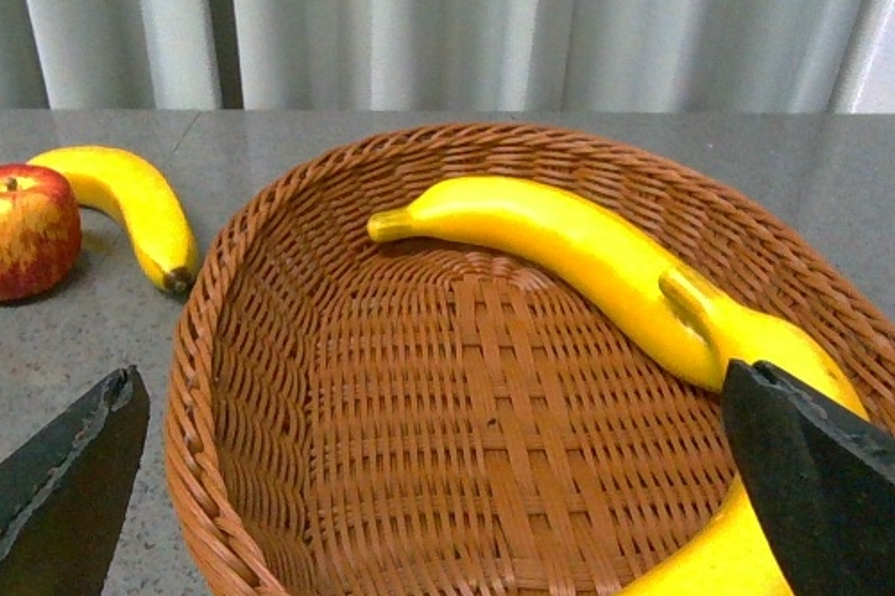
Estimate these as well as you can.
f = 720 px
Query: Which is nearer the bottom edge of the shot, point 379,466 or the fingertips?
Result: point 379,466
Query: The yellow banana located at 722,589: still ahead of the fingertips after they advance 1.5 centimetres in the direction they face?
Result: yes
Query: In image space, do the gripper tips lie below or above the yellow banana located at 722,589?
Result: above
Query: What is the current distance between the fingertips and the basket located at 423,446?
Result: about 18.9 centimetres
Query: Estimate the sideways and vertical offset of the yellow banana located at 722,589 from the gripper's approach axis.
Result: 8.5 centimetres right, then 10.1 centimetres down
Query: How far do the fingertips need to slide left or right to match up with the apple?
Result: 18.2 centimetres left
